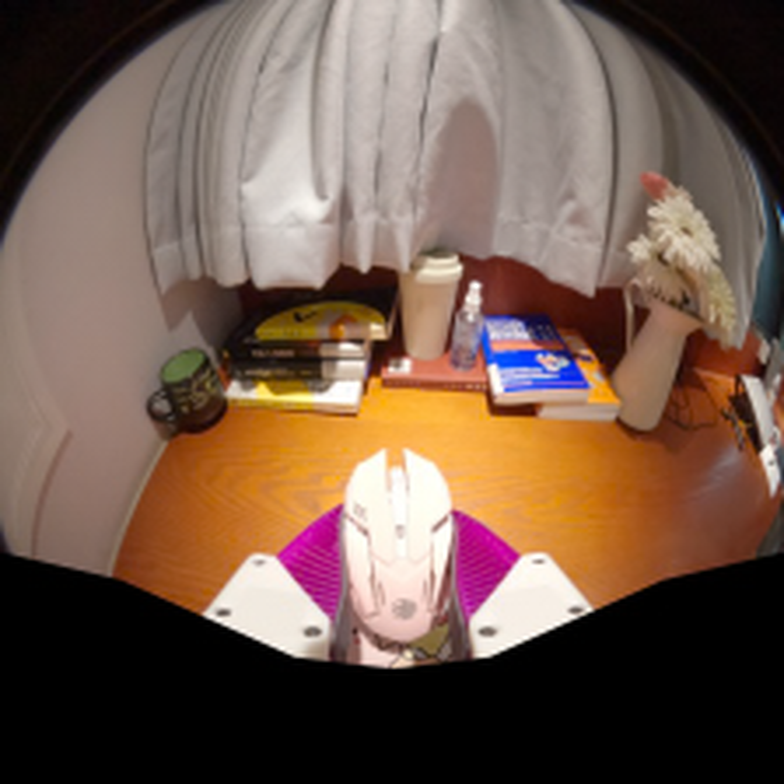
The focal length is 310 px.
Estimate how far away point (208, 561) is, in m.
0.25
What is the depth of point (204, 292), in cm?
44.1
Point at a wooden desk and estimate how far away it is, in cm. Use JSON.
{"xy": [526, 474], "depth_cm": 34.1}
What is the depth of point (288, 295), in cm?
53.5
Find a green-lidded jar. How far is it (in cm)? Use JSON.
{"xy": [187, 386], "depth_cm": 34.2}
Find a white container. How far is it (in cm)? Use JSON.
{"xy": [432, 306], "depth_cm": 40.6}
